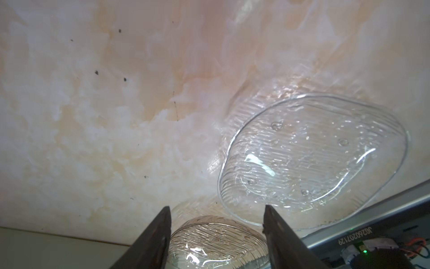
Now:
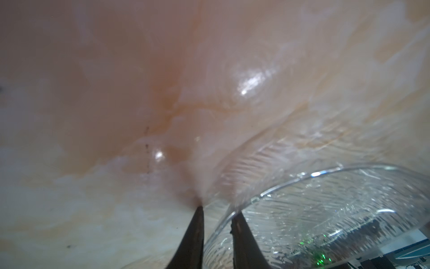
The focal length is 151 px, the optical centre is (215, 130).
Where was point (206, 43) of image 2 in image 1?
[189, 46]
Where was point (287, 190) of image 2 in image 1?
[275, 139]
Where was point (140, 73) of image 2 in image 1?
[166, 65]
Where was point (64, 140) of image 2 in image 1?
[142, 102]
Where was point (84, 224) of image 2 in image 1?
[150, 158]
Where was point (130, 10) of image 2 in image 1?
[160, 42]
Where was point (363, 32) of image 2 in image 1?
[268, 17]
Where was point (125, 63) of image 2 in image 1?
[160, 62]
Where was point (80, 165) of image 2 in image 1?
[148, 116]
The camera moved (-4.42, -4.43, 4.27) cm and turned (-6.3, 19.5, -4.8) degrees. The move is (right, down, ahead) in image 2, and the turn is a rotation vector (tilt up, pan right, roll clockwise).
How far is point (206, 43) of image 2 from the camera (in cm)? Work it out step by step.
Match in image 1: (189, 46)
Lens distortion: small, but non-square pixels can throw off triangulation
Estimated depth ≈ 4.5 cm
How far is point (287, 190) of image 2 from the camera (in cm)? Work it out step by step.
Match in image 1: (275, 139)
Lens distortion: small
Corrected for the turn = (275, 139) rotated by (6.3, -19.5, 4.8) degrees = (220, 125)
Shift in x = 220 - 287 = -67 px
Pixels from centre = 220 - 215 = 5 px
Depth = (focal length * move right - pixels from centre * move ahead) / shift = (151 * (-4.42) - 5 * 4.27) / (-67) = (-667.42 - 21.35) / (-67) = -688.77 / (-67) = 10.3 cm
